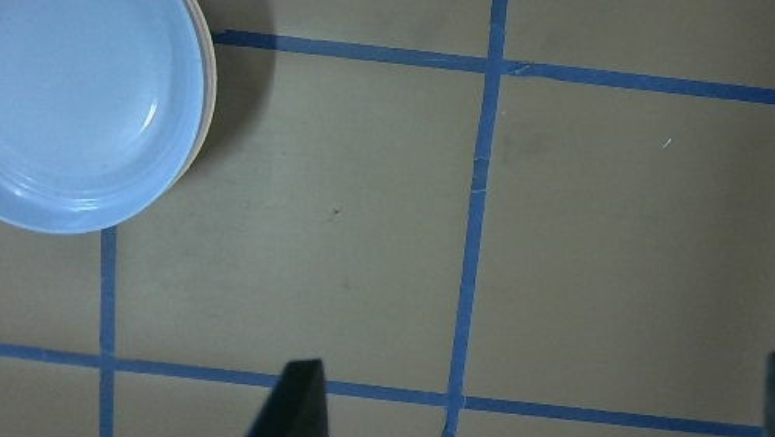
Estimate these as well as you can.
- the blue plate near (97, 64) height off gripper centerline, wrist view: 54 mm up
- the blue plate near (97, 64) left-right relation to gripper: Left
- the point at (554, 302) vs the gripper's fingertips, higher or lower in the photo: Higher
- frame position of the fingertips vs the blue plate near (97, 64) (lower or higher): Lower
